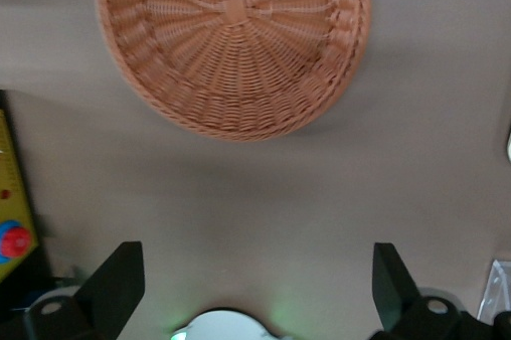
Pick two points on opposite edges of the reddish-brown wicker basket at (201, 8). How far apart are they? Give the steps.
Actual size ≈ 29.0 cm
Edge pixels: (98, 8), (369, 8)
Apparent size = 369 − 98 = 271 px
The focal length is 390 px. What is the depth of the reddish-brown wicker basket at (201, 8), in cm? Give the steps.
Distance = focal length × actual size ÷ apparent size = 390 × 29.0 ÷ 271 = 41.7 cm
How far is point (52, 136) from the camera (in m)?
0.552
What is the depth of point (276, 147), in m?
0.526
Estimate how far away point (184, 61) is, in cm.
47.9
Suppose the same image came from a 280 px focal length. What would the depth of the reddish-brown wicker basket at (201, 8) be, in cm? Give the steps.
Distance = focal length × actual size ÷ apparent size = 280 × 29.0 ÷ 271 = 30.0 cm
